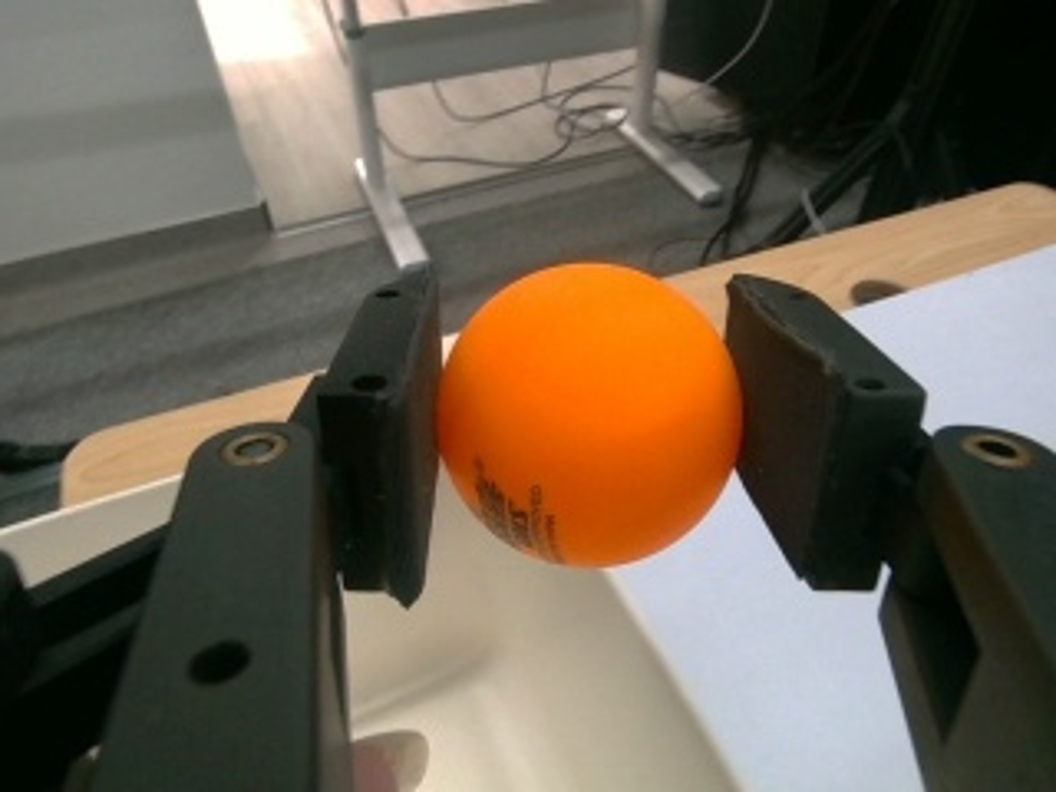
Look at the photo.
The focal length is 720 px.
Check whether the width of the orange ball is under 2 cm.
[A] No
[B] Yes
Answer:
A
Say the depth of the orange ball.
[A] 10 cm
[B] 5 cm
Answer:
A
